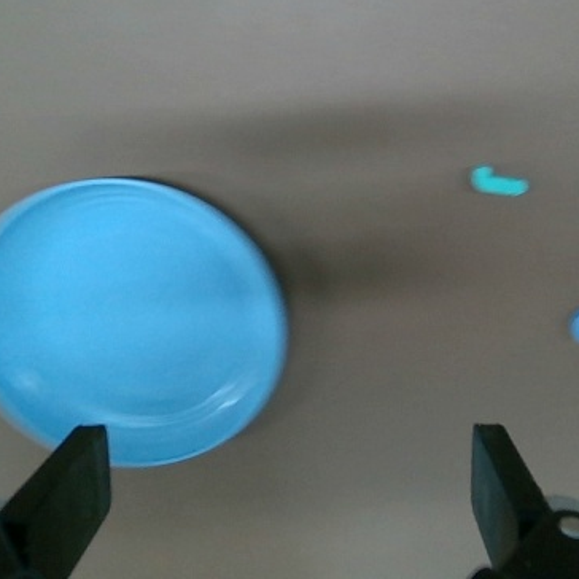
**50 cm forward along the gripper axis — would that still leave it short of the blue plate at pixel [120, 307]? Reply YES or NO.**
NO

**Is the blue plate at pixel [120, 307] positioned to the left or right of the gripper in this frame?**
Left

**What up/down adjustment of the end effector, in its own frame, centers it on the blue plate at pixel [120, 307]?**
2.6 cm down

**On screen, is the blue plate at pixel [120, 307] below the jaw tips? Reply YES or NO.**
NO

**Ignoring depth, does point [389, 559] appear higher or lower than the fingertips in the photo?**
Lower

